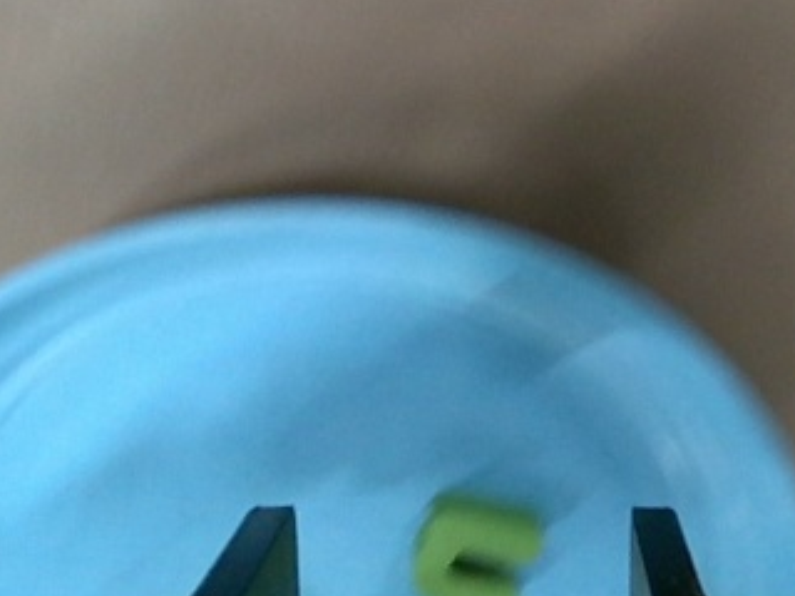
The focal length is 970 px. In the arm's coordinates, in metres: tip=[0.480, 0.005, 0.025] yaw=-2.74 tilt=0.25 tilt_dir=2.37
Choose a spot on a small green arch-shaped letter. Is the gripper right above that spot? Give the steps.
Small green arch-shaped letter: at (470, 552)
Where the gripper would land: (455, 457)
Error right in the picture ≈ 0.002 m
Error up in the picture ≈ -0.021 m
Picture right, in the arm's axes = (cos(yaw), sin(yaw)) = (cos(-2.74), sin(-2.74)) = (-0.920, -0.391)
Picture up, in the arm's axes = (-sin(yaw), cos(yaw)) = (0.391, -0.920)
Move = error right * picture right + error up * picture up = 0.002 * (-0.920, -0.391) + (-0.021) * (0.391, -0.920) = (-0.010, 0.019) m
New position = tip + move = (0.480, 0.005) + (-0.010, 0.019) = (0.470, 0.024) m
Distance to move = sqrt((-0.010)^2 + 0.019^2) = 0.021 m
Lined up (within 0.02 m)? 0.021 >= 0.02, so no
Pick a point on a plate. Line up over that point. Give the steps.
Plate: at (18, 406)
Where the gripper would land: (455, 457)
Error right in the picture ≈ -0.080 m
Error up in the picture ≈ 0.018 m
Picture right, in the arm's axes = (cos(yaw), sin(yaw)) = (cos(-2.74), sin(-2.74)) = (-0.920, -0.391)
Picture up, in the arm's axes = (-sin(yaw), cos(yaw)) = (0.391, -0.920)
Move = error right * picture right + error up * picture up = -0.080 * (-0.920, -0.391) + 0.018 * (0.391, -0.920) = (0.081, 0.015) m
New position = tip + move = (0.480, 0.005) + (0.081, 0.015) = (0.561, 0.020) m
Distance to move = sqrt(0.081^2 + 0.015^2) = 0.082 m
Already lined up (within 0.02 m)? 0.082 >= 0.02, so no
